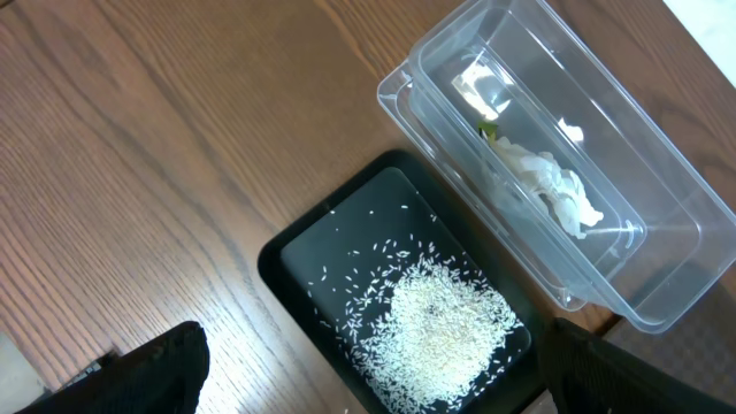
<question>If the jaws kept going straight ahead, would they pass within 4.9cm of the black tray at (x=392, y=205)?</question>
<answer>Nope</answer>
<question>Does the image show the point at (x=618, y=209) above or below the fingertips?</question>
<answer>Above</answer>
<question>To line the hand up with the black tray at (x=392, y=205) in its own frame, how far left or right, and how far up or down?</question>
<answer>Right 0.023m, then down 0.102m</answer>
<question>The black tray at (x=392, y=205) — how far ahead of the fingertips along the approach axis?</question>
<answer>Roughly 0.290m</answer>
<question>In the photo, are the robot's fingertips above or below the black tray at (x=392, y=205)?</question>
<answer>Below</answer>
